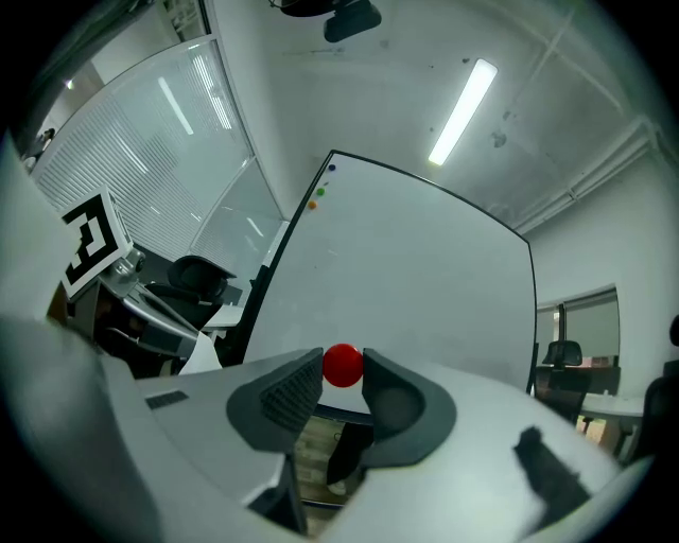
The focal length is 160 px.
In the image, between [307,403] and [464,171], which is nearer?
[307,403]

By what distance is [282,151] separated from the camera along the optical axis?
74.95 inches

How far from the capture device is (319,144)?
236.2cm

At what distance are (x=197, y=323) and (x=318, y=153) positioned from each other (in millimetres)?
3089

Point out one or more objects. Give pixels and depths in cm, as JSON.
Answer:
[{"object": "whiteboard", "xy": [425, 276], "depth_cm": 47.1}, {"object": "red magnet", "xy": [342, 364], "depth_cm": 10.4}]

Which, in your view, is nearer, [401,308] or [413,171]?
[401,308]

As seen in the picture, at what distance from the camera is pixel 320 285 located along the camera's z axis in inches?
17.04

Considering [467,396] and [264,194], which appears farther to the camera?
[264,194]

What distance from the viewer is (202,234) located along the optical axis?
121.6cm

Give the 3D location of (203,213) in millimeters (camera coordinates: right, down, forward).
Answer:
(-1278, -525, 1150)

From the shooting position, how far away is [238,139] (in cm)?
115.6

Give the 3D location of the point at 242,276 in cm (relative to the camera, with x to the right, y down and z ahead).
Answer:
(-137.3, 7.6, 198.9)

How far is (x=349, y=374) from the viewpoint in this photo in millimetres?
102

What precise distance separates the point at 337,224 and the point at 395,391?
18.76 inches

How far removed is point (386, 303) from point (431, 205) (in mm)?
440

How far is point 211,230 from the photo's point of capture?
4.316 ft

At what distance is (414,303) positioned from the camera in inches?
17.42

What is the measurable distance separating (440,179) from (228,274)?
123.50 inches
